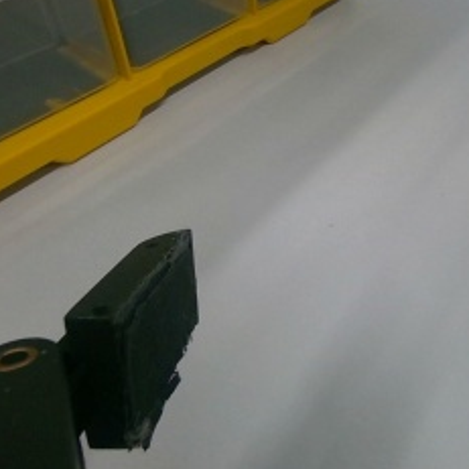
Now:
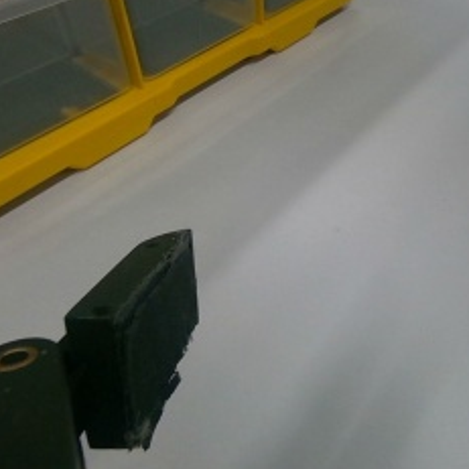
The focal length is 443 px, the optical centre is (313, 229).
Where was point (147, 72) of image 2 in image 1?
[135, 62]
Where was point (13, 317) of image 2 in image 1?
out of view
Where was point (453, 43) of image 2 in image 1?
[452, 35]
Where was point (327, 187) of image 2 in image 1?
[322, 183]
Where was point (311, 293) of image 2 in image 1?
[304, 292]
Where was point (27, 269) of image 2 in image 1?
[9, 267]
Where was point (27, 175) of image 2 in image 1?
[9, 170]
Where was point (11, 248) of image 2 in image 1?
out of view
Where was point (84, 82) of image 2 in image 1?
[69, 72]
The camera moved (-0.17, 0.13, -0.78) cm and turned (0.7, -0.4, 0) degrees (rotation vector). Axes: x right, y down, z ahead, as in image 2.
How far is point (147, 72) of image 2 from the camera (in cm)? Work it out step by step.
Same point in image 1: (135, 62)
Lens distortion: small
Without the rotation = (135, 62) rotated by (-0.7, 0.4, 0) degrees = (139, 69)
Disparity in x = 139 − 147 = -8 px, too small to triangulate
Estimated depth ≈ 28.8 cm
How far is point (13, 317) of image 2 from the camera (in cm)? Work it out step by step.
Same point in image 1: out of view, so can't triangulate
Estimated depth ≈ 20.5 cm
